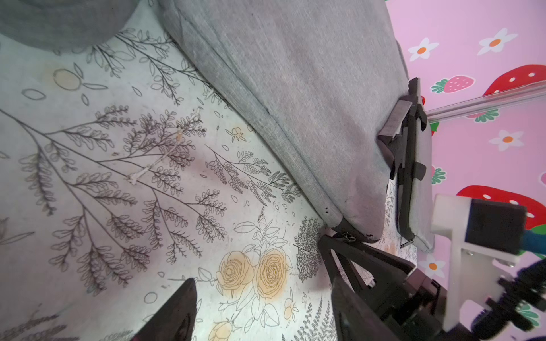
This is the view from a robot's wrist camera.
Measured from the camera, the fabric @ (304, 64) is 15.9 cm away.
To line the gripper up with the fabric @ (304, 64) in its own frame, it must move 9.5 cm up.
The left/right displacement of the fabric @ (304, 64) relative to the tool tip is 3.2 cm right.
